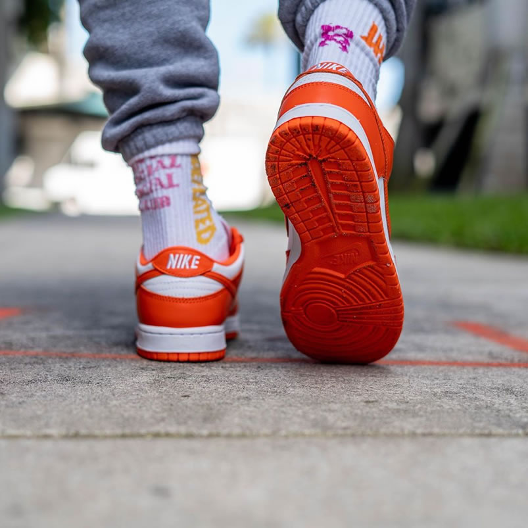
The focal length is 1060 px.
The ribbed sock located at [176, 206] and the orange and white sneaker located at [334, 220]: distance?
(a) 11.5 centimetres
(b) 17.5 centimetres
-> (b) 17.5 centimetres
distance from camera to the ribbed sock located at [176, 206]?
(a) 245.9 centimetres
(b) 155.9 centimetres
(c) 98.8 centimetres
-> (c) 98.8 centimetres
